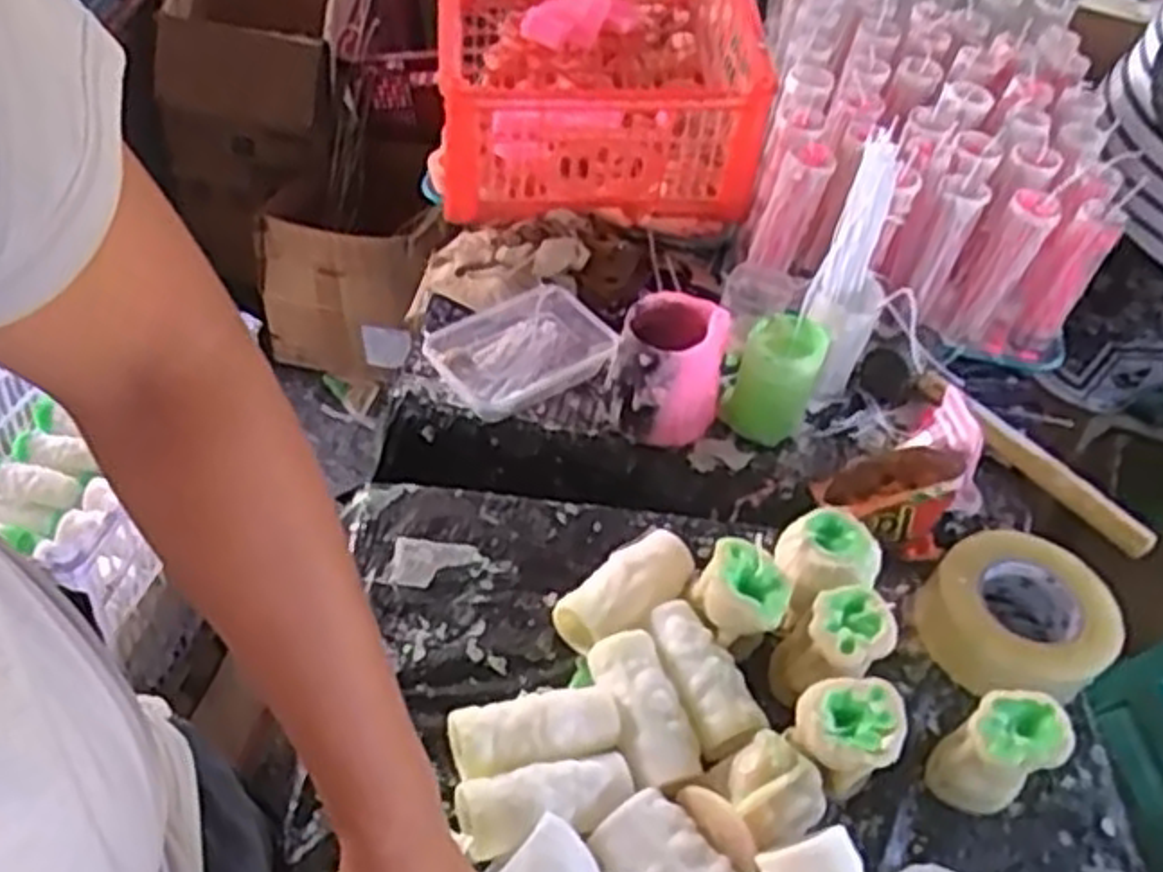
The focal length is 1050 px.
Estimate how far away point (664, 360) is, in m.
0.873
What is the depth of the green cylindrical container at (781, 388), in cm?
93.0
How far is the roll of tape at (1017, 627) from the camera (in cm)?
81.1
